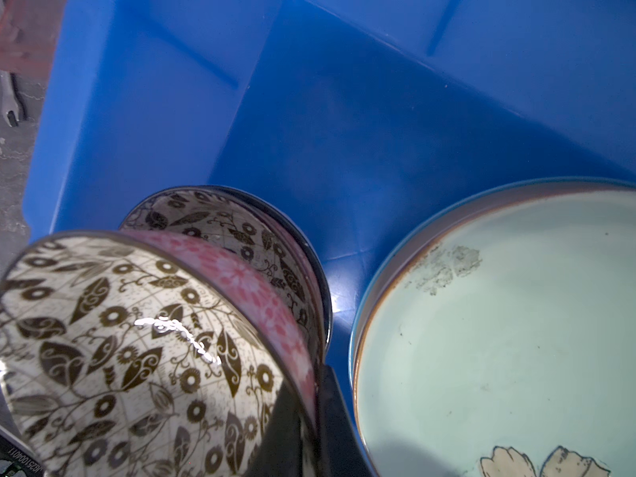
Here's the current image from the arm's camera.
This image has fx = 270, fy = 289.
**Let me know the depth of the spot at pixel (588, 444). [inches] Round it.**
6 in

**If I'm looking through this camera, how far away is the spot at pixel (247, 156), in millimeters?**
179 mm

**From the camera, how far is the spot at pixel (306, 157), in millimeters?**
173 mm

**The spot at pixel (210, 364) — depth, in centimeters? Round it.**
13 cm

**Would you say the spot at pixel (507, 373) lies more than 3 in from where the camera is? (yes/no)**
yes

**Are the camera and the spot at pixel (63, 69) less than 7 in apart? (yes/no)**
yes

